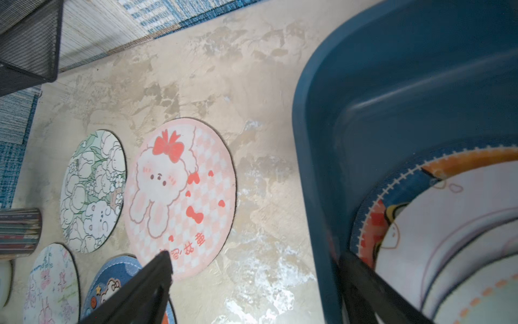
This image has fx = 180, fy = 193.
Prompt: According to the camera on the gripper, do we move up or down to point at the blue coaster at x=123, y=267?
Response: down

Prompt: Determine the left-right offset of the blue coaster at x=123, y=267 from the fingertips. Roughly is fine.
Response: left: 177mm

Prompt: Tell me the along-axis distance from the gripper's tips to the blue coaster at x=123, y=267. Roughly is fine.
Response: about 93mm

